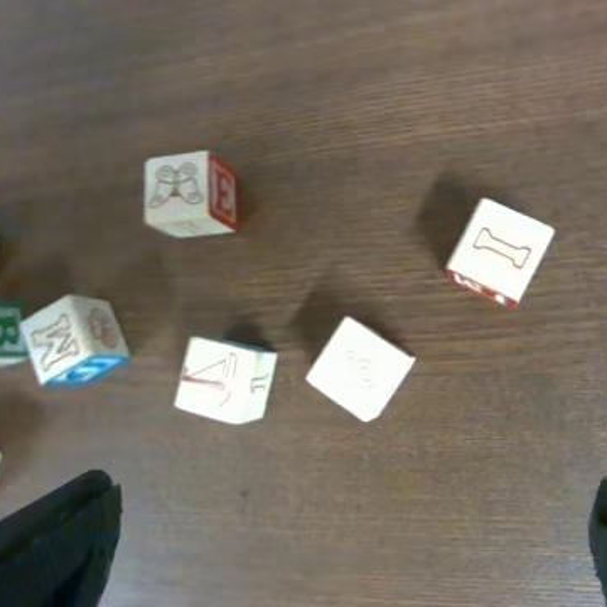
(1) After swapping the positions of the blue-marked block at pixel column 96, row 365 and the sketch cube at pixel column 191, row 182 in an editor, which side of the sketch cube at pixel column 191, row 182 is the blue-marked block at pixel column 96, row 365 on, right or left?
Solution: Right
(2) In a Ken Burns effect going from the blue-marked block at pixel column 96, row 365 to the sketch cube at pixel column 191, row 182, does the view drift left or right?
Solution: Right
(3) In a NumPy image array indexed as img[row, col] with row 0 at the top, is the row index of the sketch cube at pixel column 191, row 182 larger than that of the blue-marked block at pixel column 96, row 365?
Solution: No
